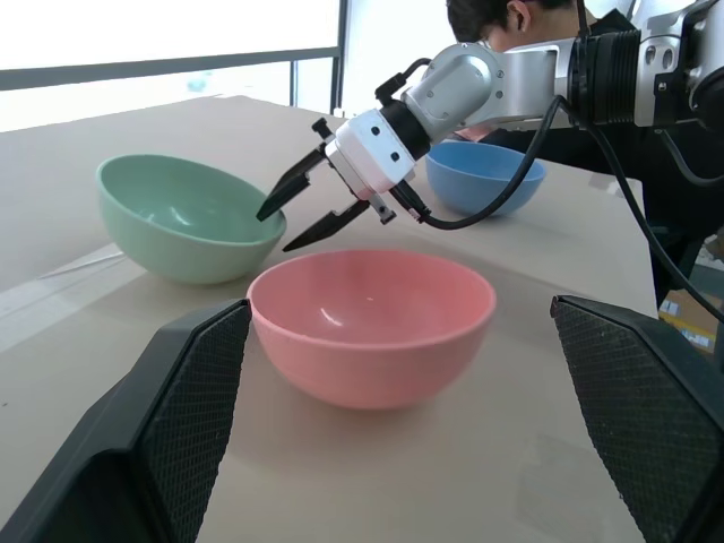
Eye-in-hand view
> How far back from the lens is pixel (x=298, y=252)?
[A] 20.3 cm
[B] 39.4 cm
B
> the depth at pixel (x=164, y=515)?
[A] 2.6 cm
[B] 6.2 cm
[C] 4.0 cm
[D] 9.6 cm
B
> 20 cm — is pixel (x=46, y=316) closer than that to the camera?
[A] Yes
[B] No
B
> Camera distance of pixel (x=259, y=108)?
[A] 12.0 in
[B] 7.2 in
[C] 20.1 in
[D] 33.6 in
D
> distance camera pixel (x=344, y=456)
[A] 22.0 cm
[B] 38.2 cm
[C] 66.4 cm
A
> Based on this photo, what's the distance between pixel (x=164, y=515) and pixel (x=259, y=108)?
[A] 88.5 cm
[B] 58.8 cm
A
